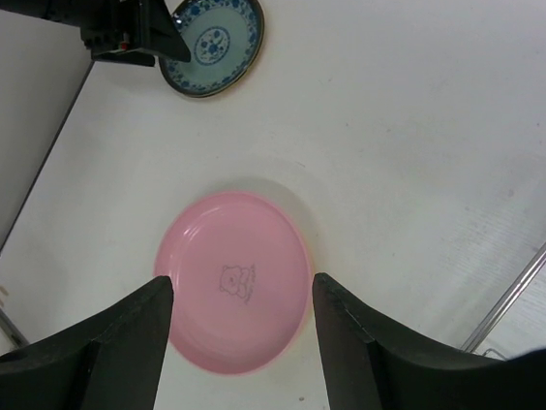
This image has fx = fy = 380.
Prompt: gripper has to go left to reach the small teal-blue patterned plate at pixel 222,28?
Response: yep

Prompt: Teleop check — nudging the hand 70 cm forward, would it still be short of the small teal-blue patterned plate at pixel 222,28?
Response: nope

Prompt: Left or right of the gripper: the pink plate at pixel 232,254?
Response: left

